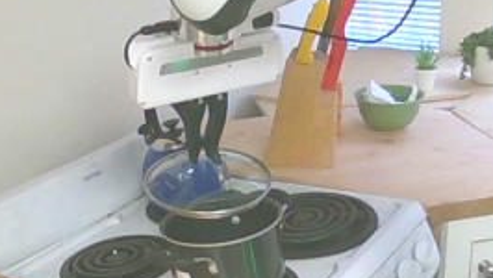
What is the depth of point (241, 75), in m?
0.92
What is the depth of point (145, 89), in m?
0.86
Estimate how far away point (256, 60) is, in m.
0.92
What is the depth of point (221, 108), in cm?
93.8
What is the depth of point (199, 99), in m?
0.91
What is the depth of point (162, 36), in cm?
85.7
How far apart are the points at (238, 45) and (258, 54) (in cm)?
3.8
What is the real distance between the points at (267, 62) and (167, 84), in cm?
13.7
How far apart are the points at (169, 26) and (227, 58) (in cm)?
8.5
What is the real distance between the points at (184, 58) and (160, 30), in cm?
4.3
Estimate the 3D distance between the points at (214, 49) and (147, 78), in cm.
8.6
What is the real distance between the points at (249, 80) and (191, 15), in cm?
22.4
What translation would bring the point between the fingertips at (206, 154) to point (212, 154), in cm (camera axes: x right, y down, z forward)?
0.8, 0.1, -1.1
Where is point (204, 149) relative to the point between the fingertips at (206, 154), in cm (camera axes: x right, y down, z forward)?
-0.2, -0.6, -2.1
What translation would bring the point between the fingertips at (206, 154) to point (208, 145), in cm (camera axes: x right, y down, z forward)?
0.3, -1.1, -2.1
